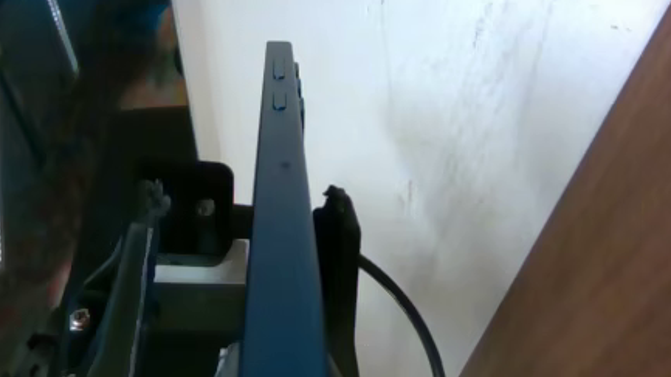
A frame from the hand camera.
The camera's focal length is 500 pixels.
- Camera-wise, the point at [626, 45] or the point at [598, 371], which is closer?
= point at [626, 45]
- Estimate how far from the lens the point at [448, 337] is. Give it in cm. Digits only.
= 78.9
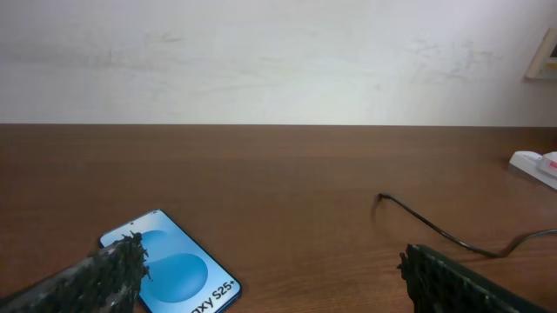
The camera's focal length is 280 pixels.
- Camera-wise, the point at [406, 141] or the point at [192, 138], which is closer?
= point at [192, 138]
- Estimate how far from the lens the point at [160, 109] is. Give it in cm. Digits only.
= 58.2
